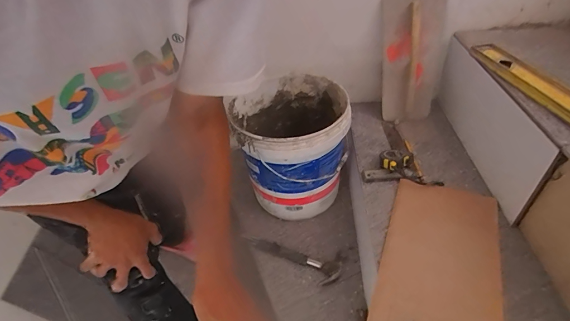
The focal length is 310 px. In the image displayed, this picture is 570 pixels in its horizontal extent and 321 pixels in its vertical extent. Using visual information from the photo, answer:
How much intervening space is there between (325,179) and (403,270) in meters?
0.29

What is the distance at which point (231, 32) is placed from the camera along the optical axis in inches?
10.82

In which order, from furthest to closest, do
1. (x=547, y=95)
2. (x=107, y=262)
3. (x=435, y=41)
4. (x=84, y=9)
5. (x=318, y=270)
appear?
(x=435, y=41), (x=318, y=270), (x=547, y=95), (x=107, y=262), (x=84, y=9)

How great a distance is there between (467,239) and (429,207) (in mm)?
91

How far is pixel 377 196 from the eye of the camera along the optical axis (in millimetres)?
708

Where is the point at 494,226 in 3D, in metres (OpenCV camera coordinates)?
(0.411, 0.130, 0.614)

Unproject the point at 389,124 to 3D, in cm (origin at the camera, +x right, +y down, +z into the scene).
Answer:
(29.9, -10.3, 88.9)

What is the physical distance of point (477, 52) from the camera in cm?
69.8

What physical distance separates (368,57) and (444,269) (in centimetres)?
58.5

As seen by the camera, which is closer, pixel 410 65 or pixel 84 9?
pixel 84 9

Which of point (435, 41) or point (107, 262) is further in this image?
point (435, 41)

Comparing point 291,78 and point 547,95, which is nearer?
point 547,95

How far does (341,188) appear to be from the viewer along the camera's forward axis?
0.98 metres

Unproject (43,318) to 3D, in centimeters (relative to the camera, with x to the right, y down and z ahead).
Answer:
(-76.6, 50.2, 99.5)

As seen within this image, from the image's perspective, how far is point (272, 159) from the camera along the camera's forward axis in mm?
702

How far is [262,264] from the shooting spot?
0.83 metres

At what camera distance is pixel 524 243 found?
59.7 centimetres

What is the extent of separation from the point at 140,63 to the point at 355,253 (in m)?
0.72

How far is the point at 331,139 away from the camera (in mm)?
711

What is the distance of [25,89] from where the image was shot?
19.9cm

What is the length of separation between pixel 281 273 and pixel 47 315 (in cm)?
81.2

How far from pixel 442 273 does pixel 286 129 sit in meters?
0.61

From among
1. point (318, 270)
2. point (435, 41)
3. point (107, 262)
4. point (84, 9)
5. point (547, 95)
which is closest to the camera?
point (84, 9)
